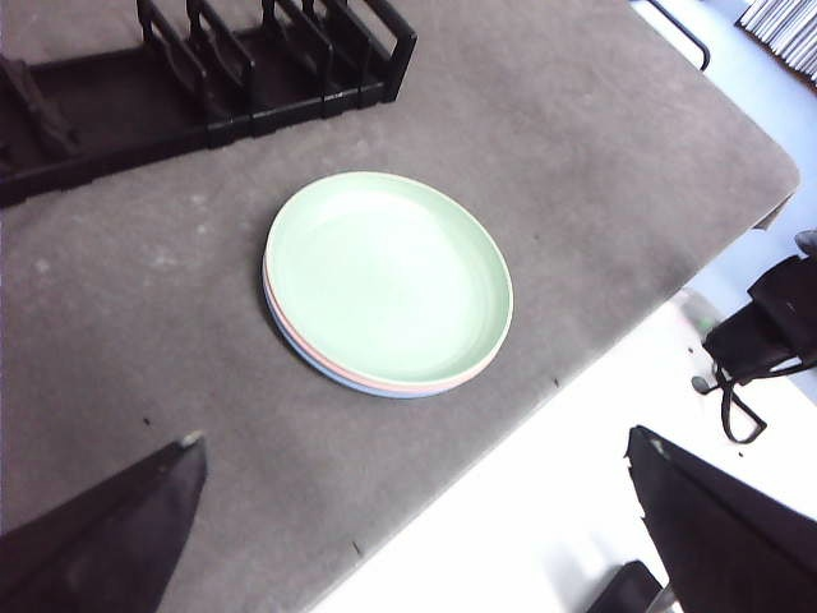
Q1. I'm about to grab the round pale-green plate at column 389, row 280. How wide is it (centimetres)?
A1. 20.6 centimetres

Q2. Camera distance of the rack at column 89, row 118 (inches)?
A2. 18.8 inches

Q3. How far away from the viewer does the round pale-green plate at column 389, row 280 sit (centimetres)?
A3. 49.0 centimetres

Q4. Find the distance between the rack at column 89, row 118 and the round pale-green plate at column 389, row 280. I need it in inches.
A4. 11.0 inches

